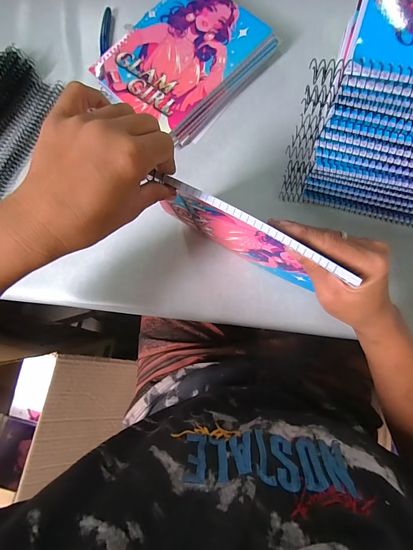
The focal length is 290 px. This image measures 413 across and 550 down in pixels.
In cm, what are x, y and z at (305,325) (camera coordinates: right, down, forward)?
(11.9, 6.0, 35.9)

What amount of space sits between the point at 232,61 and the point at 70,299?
0.370 meters

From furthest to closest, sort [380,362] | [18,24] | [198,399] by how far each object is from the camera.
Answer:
[18,24] → [198,399] → [380,362]

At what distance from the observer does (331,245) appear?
0.746 feet

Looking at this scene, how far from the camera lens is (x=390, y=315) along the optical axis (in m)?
0.258

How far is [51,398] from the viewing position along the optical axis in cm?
50.0

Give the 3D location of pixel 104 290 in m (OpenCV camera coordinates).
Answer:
(-0.132, 0.020, 0.379)

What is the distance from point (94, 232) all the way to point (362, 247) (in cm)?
19.9

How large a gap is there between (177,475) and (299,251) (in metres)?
0.186

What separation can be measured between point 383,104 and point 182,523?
328mm

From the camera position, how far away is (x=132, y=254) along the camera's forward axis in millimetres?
385

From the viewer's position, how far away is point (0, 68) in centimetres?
41.2

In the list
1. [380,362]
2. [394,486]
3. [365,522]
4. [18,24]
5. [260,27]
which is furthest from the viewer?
[18,24]

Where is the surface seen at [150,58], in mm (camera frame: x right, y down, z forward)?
(-73, -283, 372)

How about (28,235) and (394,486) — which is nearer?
(28,235)

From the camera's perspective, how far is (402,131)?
246 mm

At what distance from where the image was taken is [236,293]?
370 millimetres

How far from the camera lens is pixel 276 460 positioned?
0.236m

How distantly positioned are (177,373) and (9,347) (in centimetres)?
26.0

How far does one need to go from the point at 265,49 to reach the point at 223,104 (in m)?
0.083

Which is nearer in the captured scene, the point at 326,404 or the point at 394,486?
the point at 394,486

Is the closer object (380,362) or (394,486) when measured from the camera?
(394,486)

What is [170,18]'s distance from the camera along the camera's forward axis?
0.376 metres
